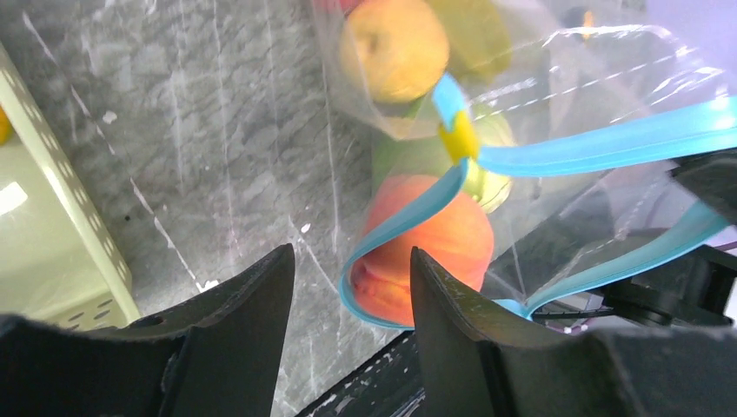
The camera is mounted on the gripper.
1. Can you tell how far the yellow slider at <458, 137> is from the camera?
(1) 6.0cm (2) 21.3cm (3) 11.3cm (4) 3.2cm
(3) 11.3cm
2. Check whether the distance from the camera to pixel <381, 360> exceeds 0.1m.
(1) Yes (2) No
(1) Yes
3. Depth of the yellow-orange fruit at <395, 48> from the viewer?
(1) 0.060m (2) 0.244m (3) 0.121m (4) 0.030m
(2) 0.244m
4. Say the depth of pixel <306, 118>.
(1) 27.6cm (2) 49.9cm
(1) 27.6cm
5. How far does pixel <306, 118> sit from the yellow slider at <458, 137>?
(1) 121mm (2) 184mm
(2) 184mm
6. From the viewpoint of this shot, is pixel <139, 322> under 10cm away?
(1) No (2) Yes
(2) Yes
